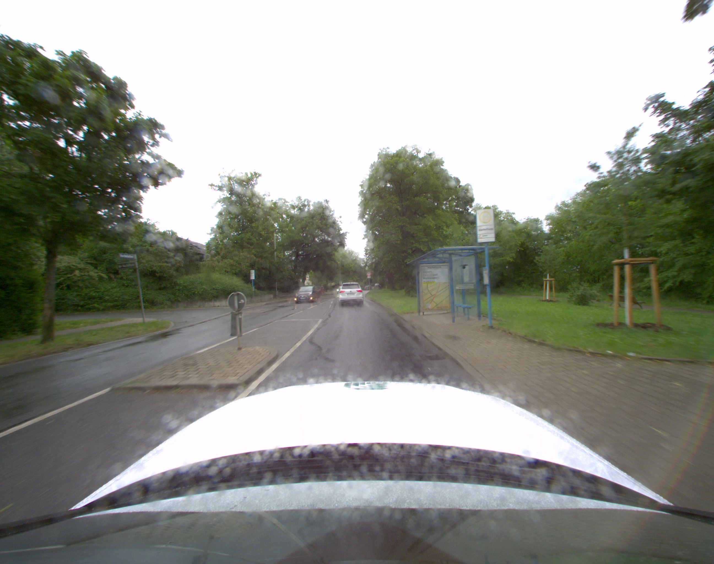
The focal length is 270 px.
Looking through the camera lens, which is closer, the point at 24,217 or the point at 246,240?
the point at 24,217

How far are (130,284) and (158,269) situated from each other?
2.02 metres

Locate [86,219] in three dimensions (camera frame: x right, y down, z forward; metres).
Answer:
(-7.96, -1.73, 7.71)

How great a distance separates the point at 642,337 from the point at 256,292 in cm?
2801

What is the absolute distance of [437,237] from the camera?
2578 cm

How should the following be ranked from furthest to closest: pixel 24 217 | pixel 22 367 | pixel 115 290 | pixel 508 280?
pixel 508 280 > pixel 115 290 > pixel 24 217 > pixel 22 367

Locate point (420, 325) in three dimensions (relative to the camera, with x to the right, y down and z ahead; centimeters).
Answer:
(188, 142, 861)

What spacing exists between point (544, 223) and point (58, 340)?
4907 cm

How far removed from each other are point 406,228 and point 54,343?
21.0 meters

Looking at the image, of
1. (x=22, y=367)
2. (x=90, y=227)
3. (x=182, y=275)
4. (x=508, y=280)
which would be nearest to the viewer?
(x=22, y=367)

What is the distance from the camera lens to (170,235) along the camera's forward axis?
2429cm

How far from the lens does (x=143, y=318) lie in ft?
37.3

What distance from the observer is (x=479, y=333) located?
269 inches

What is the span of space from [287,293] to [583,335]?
120 feet

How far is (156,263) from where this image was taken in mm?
19447

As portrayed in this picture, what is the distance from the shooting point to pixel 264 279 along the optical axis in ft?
101

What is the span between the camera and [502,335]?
644cm

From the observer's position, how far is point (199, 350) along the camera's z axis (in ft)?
20.5

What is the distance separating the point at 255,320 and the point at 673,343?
41.4 feet

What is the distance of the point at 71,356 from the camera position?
6.21m

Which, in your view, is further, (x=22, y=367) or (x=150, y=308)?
(x=150, y=308)

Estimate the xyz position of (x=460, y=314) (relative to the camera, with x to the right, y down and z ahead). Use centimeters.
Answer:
(380, 130, 1034)

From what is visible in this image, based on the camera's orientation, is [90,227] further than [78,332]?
No
